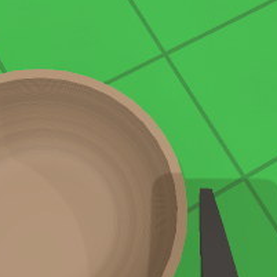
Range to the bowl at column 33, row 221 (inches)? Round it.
~9 inches
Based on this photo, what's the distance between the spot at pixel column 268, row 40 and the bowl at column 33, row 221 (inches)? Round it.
~4 inches
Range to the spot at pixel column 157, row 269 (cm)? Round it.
~20 centimeters
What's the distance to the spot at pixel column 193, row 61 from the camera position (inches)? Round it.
~10 inches
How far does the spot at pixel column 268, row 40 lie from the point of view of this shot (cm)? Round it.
~25 centimeters
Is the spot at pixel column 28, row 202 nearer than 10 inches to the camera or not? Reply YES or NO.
YES
